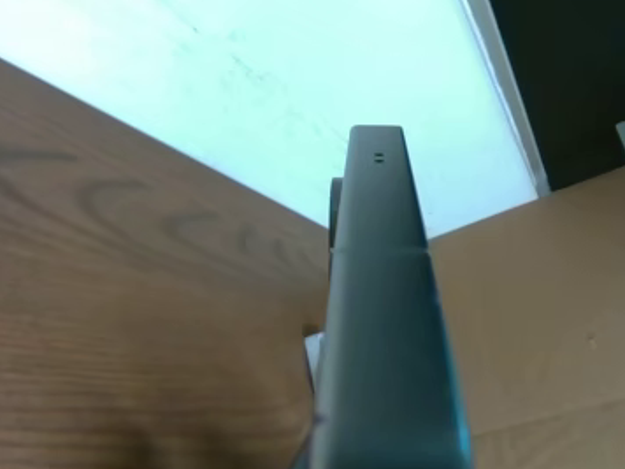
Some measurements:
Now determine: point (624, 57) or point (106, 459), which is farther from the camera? point (624, 57)
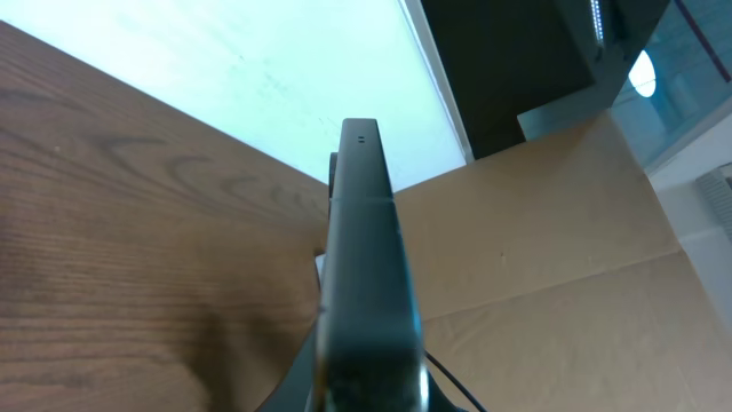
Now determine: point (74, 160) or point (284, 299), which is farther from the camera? point (284, 299)
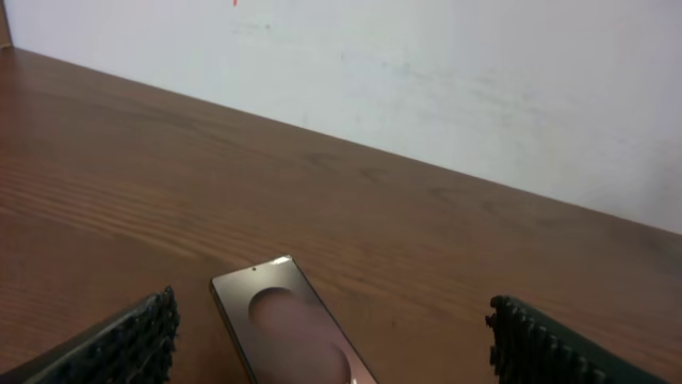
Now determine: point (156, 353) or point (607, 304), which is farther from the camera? point (607, 304)
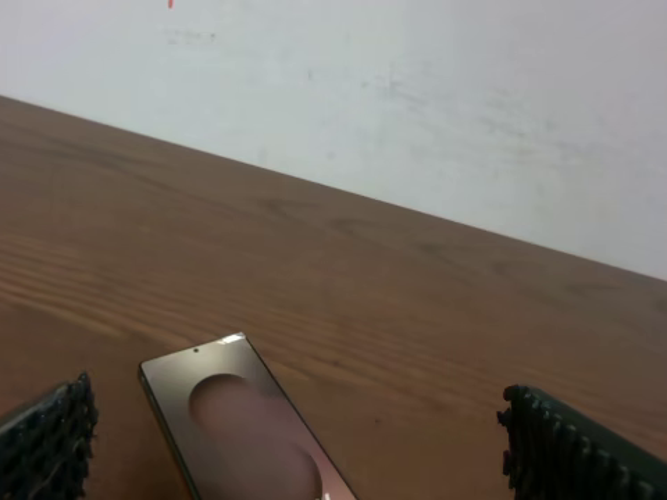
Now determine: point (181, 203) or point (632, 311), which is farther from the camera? point (632, 311)
